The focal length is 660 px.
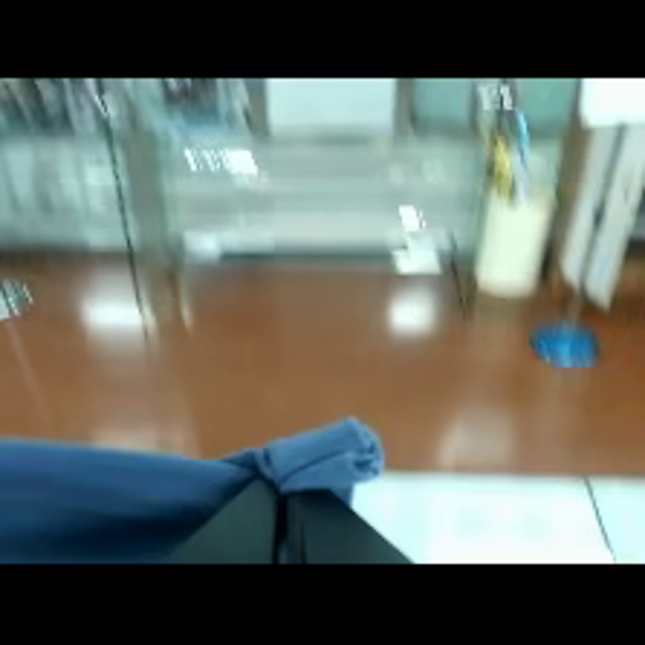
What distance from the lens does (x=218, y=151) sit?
1.22m

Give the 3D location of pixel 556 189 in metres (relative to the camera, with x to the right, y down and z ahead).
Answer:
(0.390, -0.222, 1.154)

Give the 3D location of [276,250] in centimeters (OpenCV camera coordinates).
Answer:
(-9.3, -14.4, 133.0)

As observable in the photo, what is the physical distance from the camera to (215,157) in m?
1.23

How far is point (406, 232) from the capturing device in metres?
1.30

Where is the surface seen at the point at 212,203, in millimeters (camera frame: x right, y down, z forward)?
(-211, -227, 1272)

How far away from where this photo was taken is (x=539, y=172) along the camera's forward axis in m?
1.14

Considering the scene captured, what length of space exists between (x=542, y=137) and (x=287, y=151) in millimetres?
430

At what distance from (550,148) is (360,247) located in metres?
0.38

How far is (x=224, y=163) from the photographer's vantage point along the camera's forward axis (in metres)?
1.23

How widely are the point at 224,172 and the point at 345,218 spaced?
24.6 centimetres

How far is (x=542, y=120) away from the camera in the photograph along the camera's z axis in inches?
43.42

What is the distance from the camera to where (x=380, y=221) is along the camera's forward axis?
1.29 metres

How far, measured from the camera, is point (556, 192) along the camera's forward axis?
45.47 inches

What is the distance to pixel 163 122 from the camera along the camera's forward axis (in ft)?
3.90
